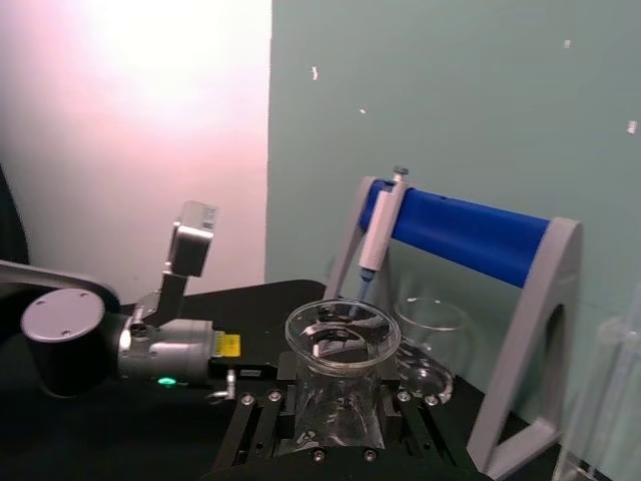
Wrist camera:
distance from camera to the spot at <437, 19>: 0.55m
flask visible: yes
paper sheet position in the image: paper sheet not found
